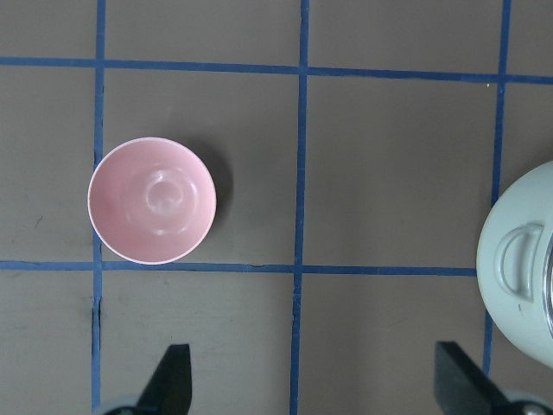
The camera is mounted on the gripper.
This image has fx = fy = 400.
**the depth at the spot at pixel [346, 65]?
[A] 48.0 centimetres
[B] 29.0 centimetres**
A

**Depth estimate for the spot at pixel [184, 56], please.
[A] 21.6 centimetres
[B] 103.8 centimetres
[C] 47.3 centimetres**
C

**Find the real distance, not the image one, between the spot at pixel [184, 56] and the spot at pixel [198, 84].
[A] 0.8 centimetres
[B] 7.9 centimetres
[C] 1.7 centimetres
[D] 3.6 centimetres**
D

